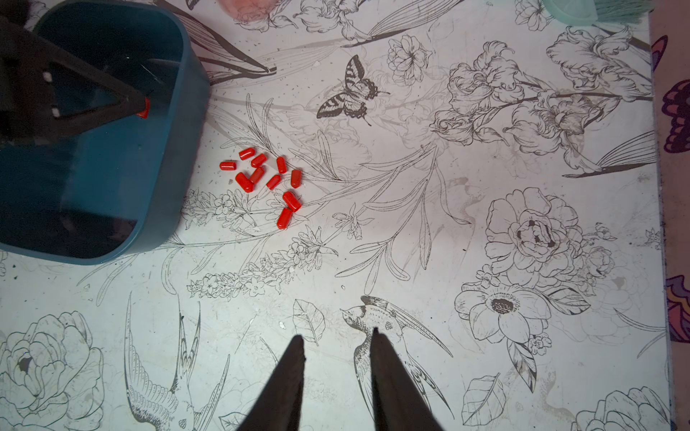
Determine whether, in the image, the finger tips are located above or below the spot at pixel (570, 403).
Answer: The finger tips appear above the spot at pixel (570, 403) in the image.
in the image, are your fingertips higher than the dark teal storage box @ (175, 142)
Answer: Nope.
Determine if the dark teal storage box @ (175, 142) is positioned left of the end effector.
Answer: Yep.
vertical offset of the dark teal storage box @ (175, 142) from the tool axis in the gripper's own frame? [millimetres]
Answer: Go 37 mm up.
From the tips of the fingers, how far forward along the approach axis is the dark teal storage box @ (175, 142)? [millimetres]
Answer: Still 181 mm.
